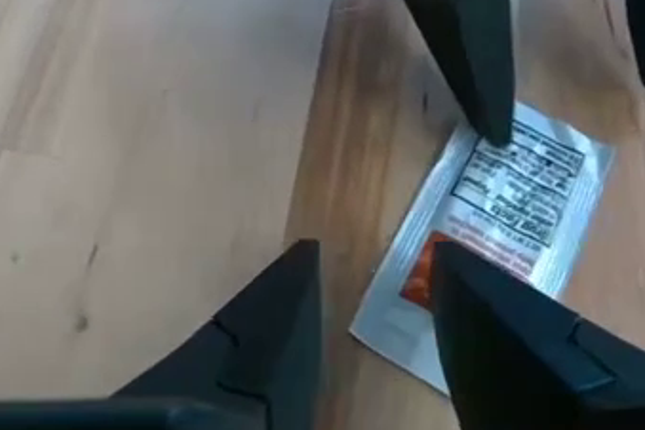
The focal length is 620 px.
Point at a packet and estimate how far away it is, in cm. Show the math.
Location: (505, 227)
Opposite edges: (409, 209), (561, 288)
Span in pixels = √((561 - 409)² + (288 - 209)²) = 171 px
Real span ≈ 3.0 cm
Distance = focal length × real span / span in pixels = 620 × 3.0 / 171 = 10.9 cm
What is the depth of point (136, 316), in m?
0.092
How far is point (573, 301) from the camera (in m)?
0.108
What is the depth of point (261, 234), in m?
0.103
